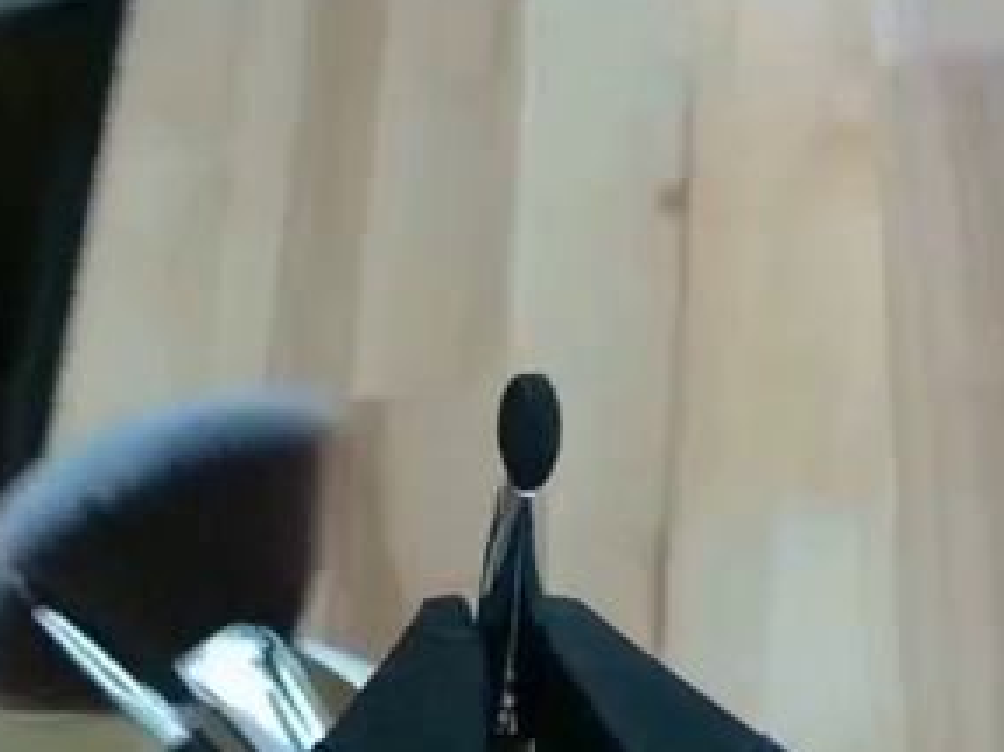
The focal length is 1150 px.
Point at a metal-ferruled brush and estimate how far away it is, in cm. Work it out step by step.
Pixel: (148, 536)
Edges: (138, 417), (138, 676)
Span in pixels = 676 - 417 = 259 px
Real span ~ 4.0 cm
Depth = focal length * real span / span in pixels = 1150 * 4.0 / 259 = 17.8 cm
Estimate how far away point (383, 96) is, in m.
0.332
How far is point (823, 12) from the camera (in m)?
0.289
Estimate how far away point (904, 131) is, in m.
0.272
